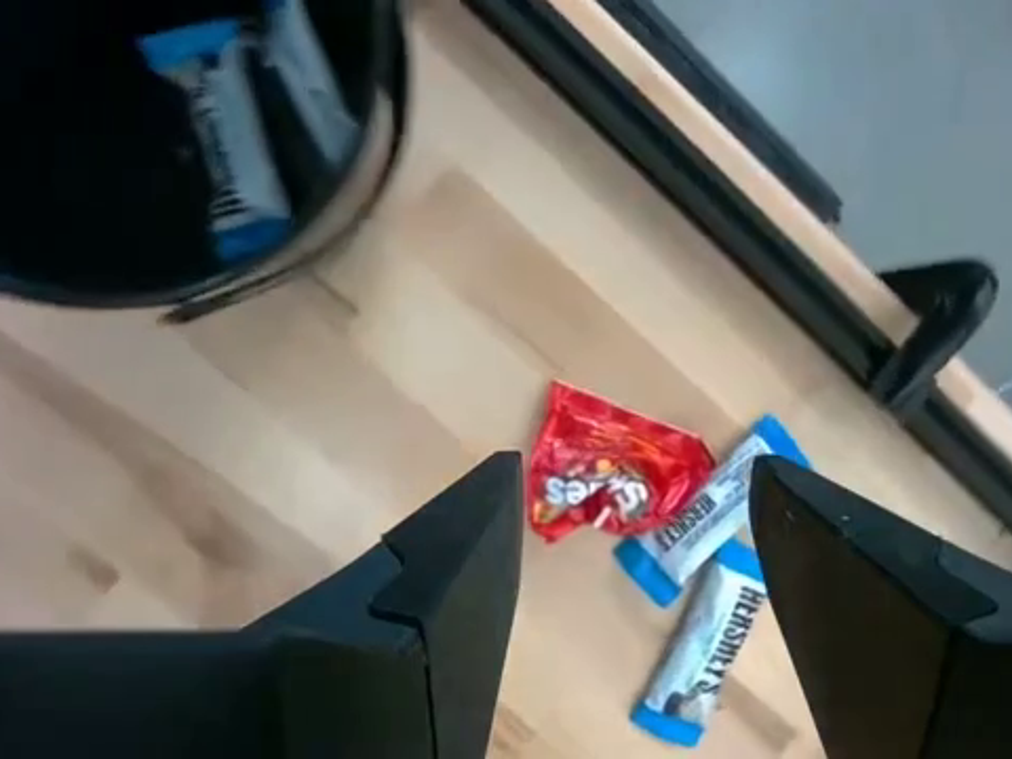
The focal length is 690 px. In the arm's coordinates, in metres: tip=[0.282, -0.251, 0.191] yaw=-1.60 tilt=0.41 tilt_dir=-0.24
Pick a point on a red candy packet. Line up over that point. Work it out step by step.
Red candy packet: pixel (620, 466)
Going straight down, the gripper lands at: (576, 433)
Gap right in the picture: about 0.019 m
Gap up in the picture: about -0.014 m
Picture right, in the arm's axes = (cos(yaw), sin(yaw)) = (cos(-1.60), sin(-1.60)) = (-0.029, -1.000)
Picture up, in the arm's axes = (-sin(yaw), cos(yaw)) = (1.000, -0.029)
Move = gap right * picture right + gap up * picture up = 0.019 * (-0.029, -1.000) + (-0.014) * (1.000, -0.029) = (-0.015, -0.019) m
New position = tip + move = (0.282, -0.251) + (-0.015, -0.019) = (0.267, -0.270) m
Length of the move = sqrt((-0.015)^2 + (-0.019)^2) = 0.024 m
Lined up before the move (within 0.02 m)? 0.024 >= 0.02, so no
